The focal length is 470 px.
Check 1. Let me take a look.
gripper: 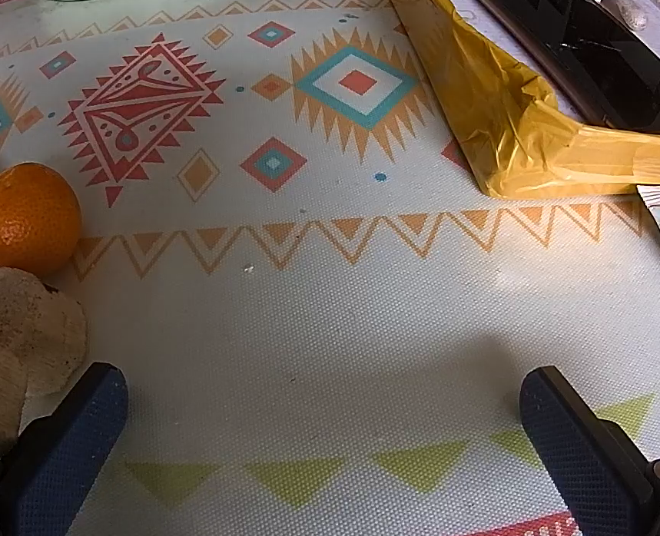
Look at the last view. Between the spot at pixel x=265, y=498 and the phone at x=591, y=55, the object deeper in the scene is the phone at x=591, y=55.
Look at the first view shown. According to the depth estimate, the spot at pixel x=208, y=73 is 18.4cm from the camera.
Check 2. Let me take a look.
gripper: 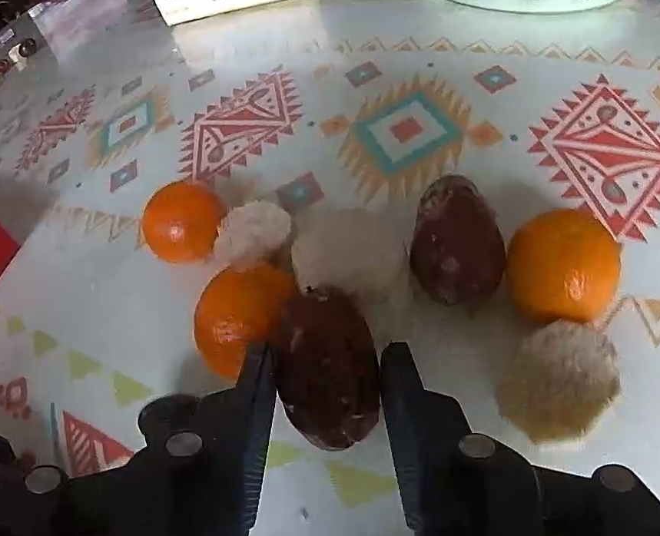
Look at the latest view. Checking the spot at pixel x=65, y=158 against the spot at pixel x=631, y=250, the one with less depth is the spot at pixel x=631, y=250.
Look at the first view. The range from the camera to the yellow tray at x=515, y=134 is 12.0cm.
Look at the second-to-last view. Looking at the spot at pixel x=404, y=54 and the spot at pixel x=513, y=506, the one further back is the spot at pixel x=404, y=54.
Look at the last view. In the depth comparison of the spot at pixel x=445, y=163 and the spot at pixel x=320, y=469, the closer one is the spot at pixel x=320, y=469.
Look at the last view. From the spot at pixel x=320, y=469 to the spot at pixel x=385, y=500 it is 2.1cm.
